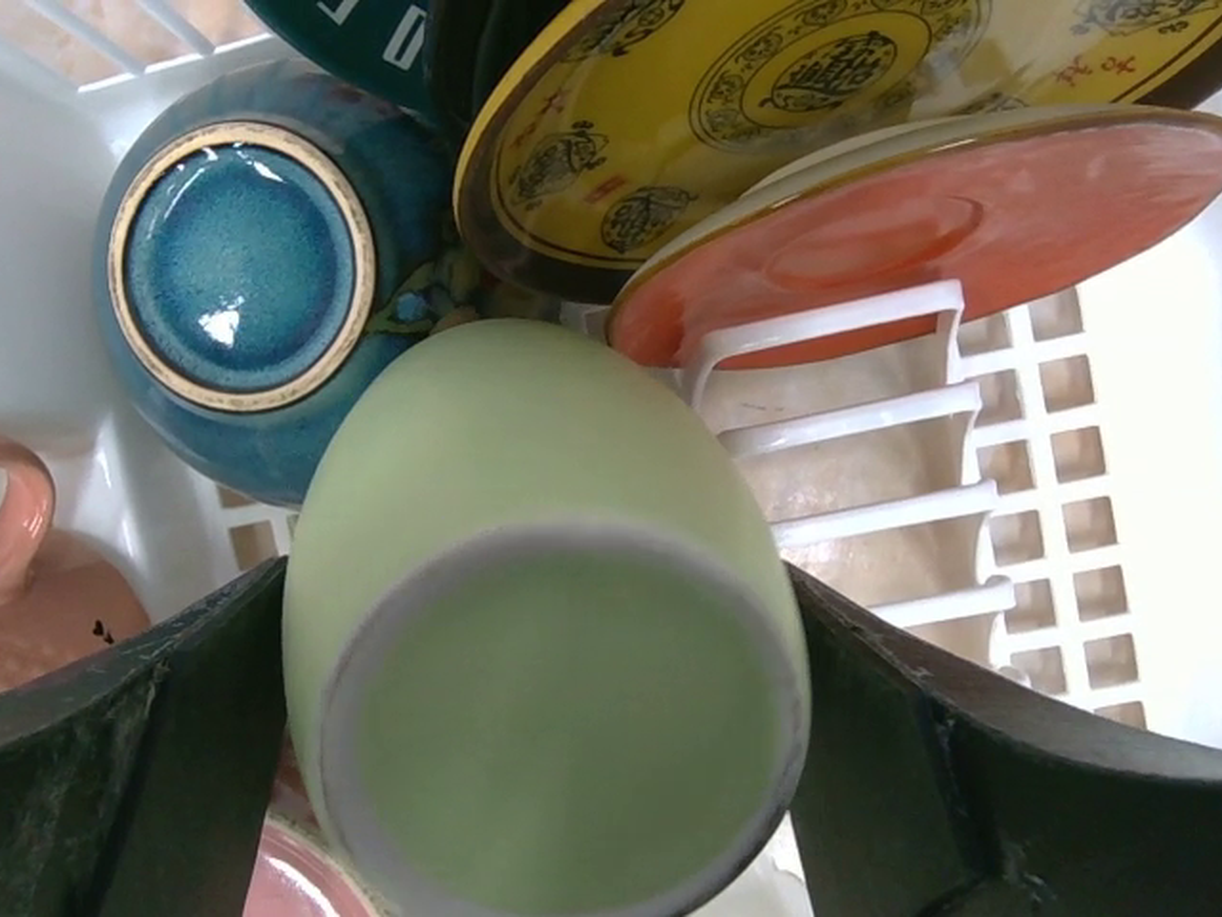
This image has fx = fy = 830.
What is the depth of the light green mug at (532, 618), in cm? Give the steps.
Real size ≈ 6.3 cm
Opposite edges: (285, 618), (797, 618)
Size in pixels = 797 − 285 = 512 px
Distance from the camera = focal length × real size / size in pixels = 830 × 6.3 / 512 = 10.2 cm
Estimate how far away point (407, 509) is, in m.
0.094
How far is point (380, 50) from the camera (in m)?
0.161
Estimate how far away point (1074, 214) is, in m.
0.153
